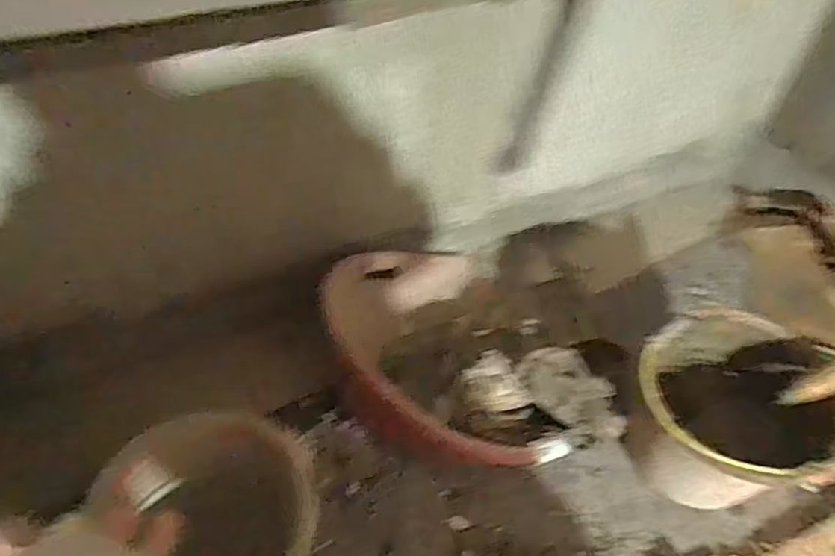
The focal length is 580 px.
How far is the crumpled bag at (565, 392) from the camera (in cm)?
84.6
